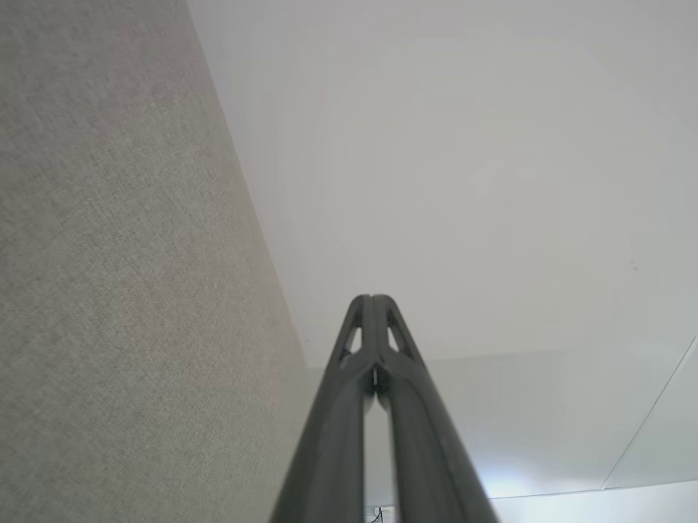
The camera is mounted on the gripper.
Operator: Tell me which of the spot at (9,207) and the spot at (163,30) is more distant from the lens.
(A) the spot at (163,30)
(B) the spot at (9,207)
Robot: (A) the spot at (163,30)
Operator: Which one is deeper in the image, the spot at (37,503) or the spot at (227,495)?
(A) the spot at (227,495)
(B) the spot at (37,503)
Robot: (A) the spot at (227,495)
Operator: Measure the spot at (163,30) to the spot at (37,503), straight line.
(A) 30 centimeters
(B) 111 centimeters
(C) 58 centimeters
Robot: (A) 30 centimeters
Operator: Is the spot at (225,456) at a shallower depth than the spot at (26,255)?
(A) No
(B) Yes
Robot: (A) No
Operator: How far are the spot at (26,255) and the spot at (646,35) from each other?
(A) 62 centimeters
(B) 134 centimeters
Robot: (A) 62 centimeters
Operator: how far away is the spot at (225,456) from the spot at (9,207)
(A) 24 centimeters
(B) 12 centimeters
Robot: (A) 24 centimeters
